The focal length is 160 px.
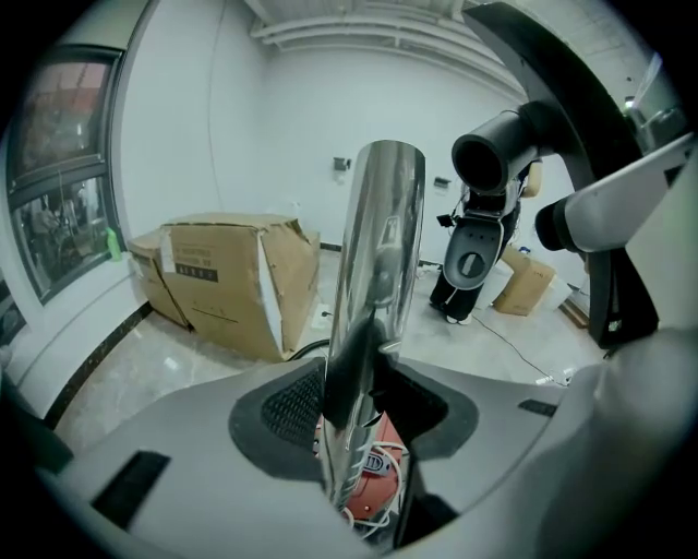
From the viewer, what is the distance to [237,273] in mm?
464

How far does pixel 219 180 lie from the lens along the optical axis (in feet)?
3.881

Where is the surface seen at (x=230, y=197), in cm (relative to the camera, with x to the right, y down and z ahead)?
(-123.8, -81.9, 138.1)

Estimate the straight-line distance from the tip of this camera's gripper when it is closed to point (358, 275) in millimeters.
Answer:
61

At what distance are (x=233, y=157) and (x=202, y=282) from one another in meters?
1.575

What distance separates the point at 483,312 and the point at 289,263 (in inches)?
69.37

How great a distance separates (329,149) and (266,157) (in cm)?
76.6

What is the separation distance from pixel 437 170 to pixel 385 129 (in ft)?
2.374

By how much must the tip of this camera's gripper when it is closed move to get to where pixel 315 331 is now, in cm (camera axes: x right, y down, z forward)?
(-22.0, 28.0, 84.8)

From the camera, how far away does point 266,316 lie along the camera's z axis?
1.777ft

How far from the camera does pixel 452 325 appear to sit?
116.3cm

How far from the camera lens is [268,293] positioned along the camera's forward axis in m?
0.534

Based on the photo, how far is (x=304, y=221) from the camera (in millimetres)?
1944

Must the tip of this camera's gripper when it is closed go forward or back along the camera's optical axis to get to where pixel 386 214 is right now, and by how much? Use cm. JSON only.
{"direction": "back", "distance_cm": 3.2}

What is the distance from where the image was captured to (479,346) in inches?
38.76

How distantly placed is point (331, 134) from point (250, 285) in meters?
1.821

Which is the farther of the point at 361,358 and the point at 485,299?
the point at 485,299

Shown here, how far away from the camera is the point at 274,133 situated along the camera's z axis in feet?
4.679

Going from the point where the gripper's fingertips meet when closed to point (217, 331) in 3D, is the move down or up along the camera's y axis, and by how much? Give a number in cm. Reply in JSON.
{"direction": "down", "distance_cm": 21.0}

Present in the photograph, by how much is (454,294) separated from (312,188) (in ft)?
5.923

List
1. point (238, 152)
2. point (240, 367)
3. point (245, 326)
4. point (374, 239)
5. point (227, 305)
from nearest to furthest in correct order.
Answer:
point (374, 239)
point (227, 305)
point (245, 326)
point (240, 367)
point (238, 152)

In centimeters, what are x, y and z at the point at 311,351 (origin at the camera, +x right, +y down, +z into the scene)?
(-21.4, 40.7, 83.8)

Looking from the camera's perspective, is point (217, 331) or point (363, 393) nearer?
point (363, 393)

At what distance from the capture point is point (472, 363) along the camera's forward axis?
86.0 centimetres

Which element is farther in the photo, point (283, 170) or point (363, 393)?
point (283, 170)

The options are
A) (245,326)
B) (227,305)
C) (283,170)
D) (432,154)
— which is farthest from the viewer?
(283,170)

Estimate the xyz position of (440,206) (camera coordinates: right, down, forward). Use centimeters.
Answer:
(105.1, -82.0, 172.0)
